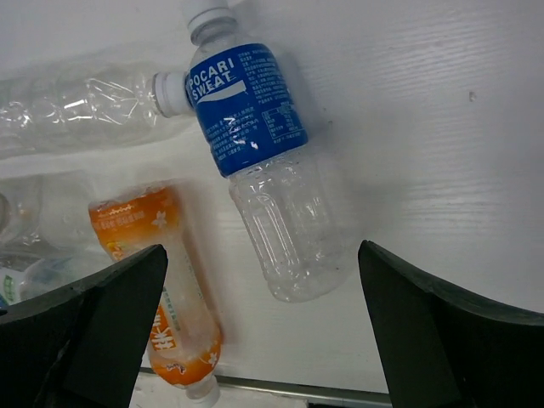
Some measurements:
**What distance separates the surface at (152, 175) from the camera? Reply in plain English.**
Maybe 30.3 cm.

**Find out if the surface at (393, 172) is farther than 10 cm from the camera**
Yes

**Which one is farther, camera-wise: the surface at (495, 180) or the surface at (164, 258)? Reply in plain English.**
The surface at (495, 180) is further.

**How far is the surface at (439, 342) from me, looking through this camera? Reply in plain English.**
Depth: 7.7 cm.

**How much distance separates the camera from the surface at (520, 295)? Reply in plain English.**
About 23.7 cm from the camera.

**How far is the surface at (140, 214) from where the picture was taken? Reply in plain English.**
The surface at (140, 214) sits about 25.3 cm away.

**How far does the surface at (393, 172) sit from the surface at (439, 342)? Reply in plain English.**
It comes to 17.8 cm.

